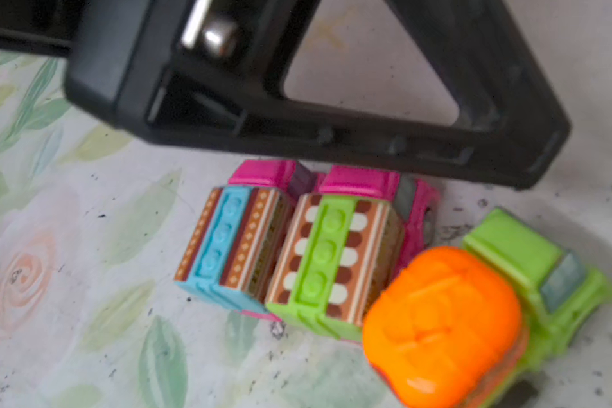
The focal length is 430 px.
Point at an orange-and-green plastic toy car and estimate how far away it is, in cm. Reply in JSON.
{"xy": [483, 308], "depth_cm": 7.9}
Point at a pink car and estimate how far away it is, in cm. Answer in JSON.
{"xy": [411, 196], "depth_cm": 11.1}
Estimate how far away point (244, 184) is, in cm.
12.3
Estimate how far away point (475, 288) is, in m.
0.080
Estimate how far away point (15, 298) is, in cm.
19.9
